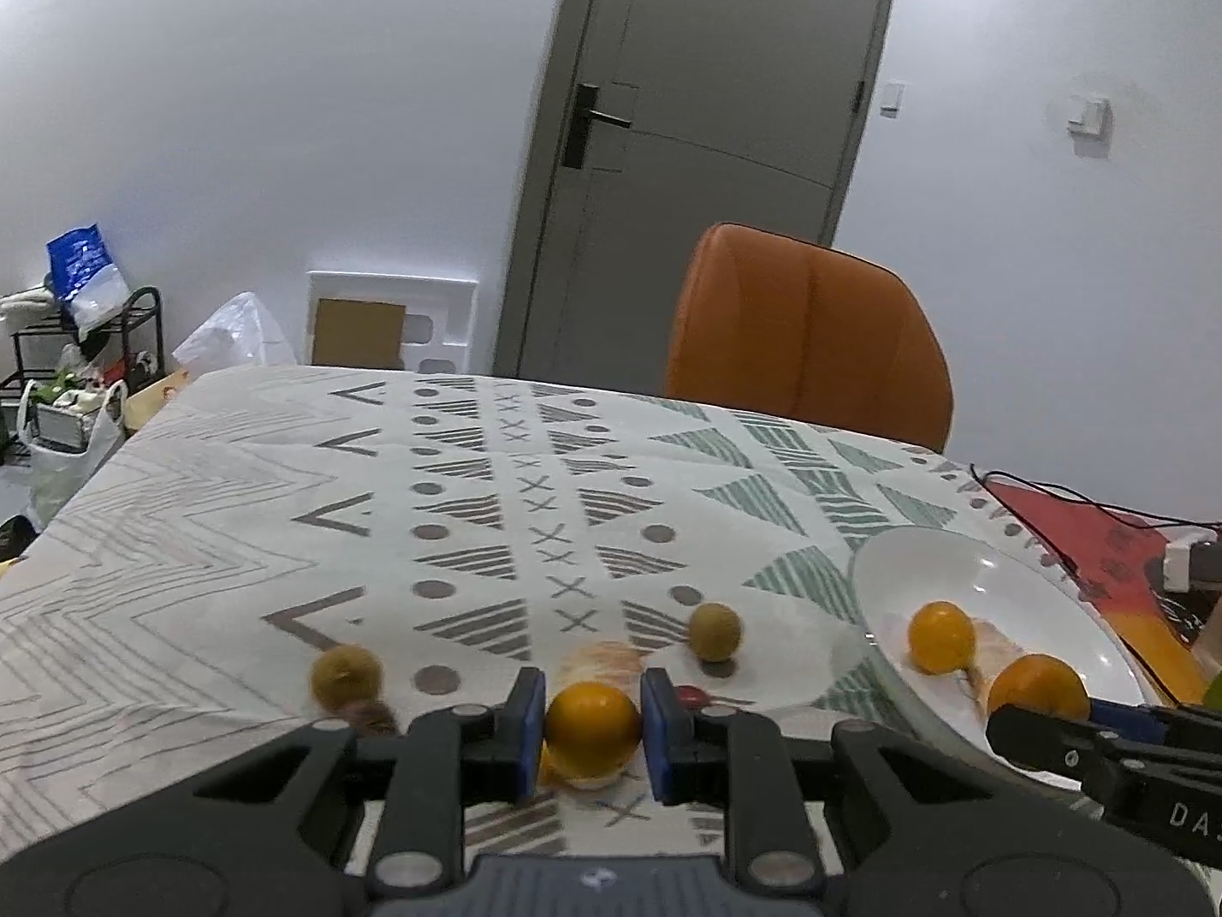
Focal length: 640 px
Across, is the yellow-green fruit located at (714, 627) bigger than 1 cm?

yes

camera to the white plate located at (904, 568) distance pls
Measure in centimetres. No need to be exact. Use a full sentence.

The white plate located at (904, 568) sits 34 cm from the camera.

What is the distance between the camera and the small orange located at (938, 631)? Measure in centimetres. No need to be exact. Use a full sentence.

The small orange located at (938, 631) has a depth from the camera of 28 cm.

